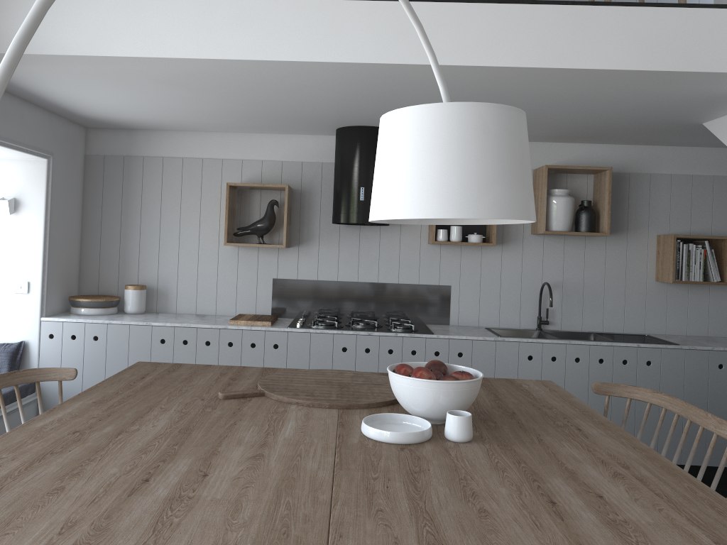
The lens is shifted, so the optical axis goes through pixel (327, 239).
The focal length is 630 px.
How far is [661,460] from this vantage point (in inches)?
68.8

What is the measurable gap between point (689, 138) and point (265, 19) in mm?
3177

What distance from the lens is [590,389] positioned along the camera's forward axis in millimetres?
4101

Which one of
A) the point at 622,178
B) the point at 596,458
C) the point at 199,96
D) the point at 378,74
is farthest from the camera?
the point at 622,178

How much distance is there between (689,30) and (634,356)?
217 cm

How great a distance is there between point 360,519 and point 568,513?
1.52 feet

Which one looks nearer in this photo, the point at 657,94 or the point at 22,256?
the point at 657,94

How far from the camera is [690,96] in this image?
323 centimetres

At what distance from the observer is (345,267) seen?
474cm

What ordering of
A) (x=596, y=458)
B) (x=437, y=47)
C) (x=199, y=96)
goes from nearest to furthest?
1. (x=596, y=458)
2. (x=437, y=47)
3. (x=199, y=96)

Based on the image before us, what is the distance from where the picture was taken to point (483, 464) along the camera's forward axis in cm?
166

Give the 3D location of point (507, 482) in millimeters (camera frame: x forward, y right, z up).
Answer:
(1542, 446, -598)

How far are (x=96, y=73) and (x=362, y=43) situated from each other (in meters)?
1.39

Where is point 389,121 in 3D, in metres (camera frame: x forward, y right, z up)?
(1.65, 0.16, 0.31)

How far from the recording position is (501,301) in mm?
4695

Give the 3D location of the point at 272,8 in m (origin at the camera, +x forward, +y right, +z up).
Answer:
(2.87, -0.25, 1.05)

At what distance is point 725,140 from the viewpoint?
3.60m

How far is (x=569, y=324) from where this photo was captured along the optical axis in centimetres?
467

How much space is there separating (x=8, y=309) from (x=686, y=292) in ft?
15.9

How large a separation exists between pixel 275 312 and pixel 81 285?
152cm

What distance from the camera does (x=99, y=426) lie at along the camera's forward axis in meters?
1.86

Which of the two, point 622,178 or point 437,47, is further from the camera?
point 622,178

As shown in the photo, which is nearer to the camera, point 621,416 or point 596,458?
point 596,458
